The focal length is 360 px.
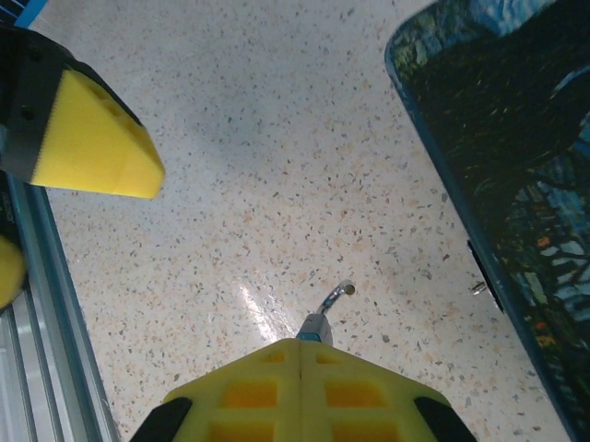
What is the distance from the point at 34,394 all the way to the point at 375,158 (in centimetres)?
32.7

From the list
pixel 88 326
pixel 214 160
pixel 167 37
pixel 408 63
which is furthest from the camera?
pixel 167 37

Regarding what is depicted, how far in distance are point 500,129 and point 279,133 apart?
0.495 ft

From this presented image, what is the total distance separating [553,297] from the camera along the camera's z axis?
86 millimetres

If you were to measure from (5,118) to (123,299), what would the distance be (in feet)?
0.490

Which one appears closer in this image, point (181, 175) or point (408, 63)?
point (408, 63)

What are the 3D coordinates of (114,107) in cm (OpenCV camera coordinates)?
(-8.6, -5.5, 16.9)

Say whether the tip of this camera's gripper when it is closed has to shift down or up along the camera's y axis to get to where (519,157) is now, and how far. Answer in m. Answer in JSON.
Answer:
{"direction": "up", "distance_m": 0.053}

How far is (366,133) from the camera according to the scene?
7.96 inches

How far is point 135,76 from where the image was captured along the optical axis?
0.322 metres

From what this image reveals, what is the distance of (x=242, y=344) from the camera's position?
0.690ft

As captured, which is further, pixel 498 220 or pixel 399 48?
pixel 399 48

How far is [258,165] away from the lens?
0.234 meters

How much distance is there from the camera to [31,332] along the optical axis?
1.027 feet

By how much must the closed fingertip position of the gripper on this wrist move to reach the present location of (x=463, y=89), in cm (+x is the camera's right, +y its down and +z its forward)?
(4.8, -7.5, 1.4)

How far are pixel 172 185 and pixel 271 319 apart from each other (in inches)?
5.10

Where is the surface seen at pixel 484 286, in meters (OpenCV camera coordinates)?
(0.083, 0.028, 0.159)

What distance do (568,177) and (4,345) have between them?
1.408 feet

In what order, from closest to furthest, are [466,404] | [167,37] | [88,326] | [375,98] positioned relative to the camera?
1. [466,404]
2. [375,98]
3. [88,326]
4. [167,37]

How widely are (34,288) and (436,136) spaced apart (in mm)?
363

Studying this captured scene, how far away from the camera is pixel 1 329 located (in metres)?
0.335

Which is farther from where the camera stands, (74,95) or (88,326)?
(88,326)

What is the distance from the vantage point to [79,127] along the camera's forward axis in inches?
6.36

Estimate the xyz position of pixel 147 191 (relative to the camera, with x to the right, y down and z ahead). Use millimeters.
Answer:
(-71, -16, 172)

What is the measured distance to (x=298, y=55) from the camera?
238 mm

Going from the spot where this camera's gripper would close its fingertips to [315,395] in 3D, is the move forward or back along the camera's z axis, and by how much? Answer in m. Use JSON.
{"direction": "back", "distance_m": 0.028}

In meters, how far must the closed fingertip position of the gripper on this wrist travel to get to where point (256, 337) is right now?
0.121
